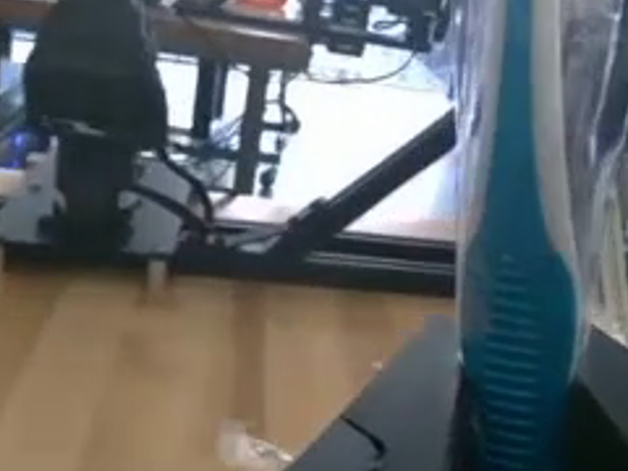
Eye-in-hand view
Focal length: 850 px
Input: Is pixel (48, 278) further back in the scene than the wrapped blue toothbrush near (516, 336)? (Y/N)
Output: Y.
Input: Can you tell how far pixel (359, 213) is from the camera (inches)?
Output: ~24.5 inches.
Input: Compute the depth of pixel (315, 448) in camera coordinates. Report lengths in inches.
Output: ~2.8 inches.
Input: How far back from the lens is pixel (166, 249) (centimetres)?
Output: ~61.3 centimetres.
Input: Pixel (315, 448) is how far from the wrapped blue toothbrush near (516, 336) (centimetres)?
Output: ~2.3 centimetres.
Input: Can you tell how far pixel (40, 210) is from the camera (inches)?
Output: ~25.3 inches.
